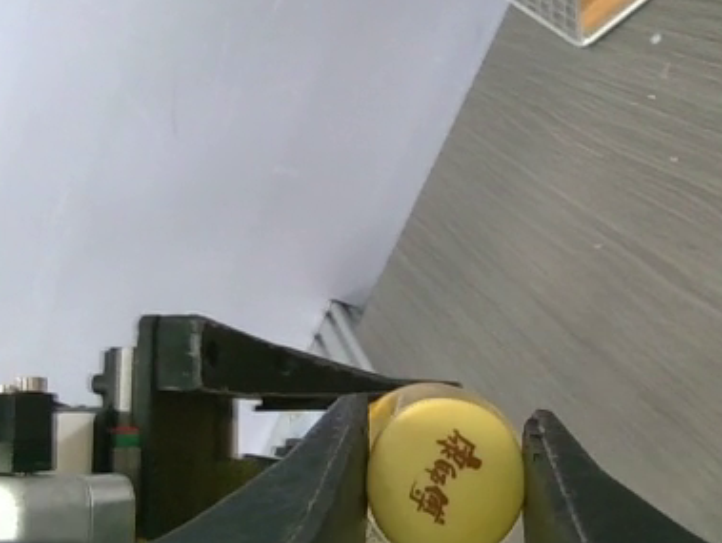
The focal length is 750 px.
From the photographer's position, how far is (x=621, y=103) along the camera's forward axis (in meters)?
0.492

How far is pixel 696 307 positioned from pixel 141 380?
29.8 cm

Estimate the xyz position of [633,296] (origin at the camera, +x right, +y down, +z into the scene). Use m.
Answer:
(0.163, 0.015, 0.431)

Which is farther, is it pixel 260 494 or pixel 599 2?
pixel 599 2

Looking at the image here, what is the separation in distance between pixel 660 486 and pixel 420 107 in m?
0.489

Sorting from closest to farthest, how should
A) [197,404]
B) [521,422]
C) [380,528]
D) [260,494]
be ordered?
1. [260,494]
2. [380,528]
3. [197,404]
4. [521,422]

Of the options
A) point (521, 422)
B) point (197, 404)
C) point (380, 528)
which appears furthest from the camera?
point (521, 422)

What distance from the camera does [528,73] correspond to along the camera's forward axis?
0.608 metres

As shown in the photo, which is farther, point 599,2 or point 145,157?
point 145,157

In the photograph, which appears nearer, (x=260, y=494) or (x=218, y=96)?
(x=260, y=494)

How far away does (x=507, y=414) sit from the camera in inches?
19.91

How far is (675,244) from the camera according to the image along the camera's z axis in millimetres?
413

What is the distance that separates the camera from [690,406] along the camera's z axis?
0.371 m

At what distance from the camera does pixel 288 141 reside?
2.451 feet

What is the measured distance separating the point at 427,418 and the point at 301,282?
688 mm

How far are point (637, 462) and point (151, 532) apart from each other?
0.927 feet

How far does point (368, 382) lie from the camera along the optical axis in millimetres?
260

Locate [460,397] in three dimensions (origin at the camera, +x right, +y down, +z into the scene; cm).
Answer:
(1.8, 2.3, 13.6)

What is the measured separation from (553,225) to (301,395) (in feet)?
1.069

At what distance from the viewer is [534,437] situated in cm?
12.2

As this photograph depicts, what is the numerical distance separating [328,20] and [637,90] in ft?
1.068

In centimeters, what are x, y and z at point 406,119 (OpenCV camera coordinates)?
(4.8, -15.2, 76.5)

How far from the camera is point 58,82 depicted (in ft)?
2.223
